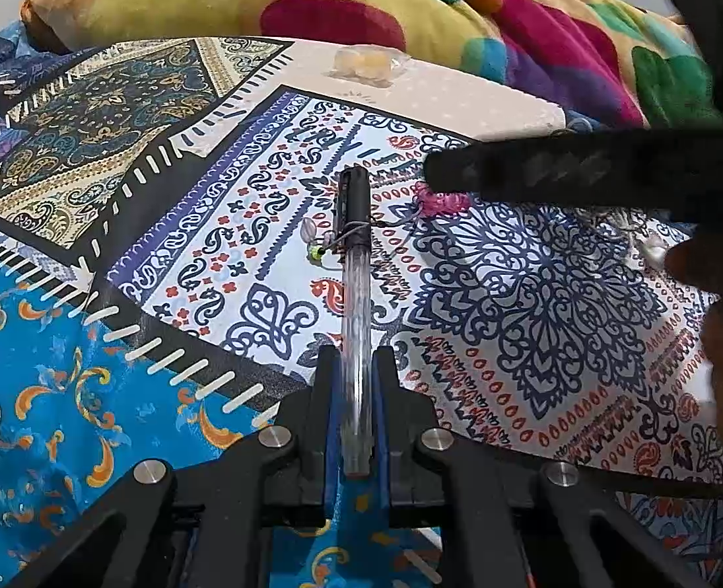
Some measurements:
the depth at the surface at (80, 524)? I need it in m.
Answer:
0.049 m
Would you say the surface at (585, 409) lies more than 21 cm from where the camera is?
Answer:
no
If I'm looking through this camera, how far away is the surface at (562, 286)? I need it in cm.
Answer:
16.1 cm
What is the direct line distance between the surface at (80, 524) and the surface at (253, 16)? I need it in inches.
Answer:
15.2 in
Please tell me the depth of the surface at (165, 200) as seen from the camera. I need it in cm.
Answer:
16.0 cm
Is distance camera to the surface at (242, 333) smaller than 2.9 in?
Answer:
no
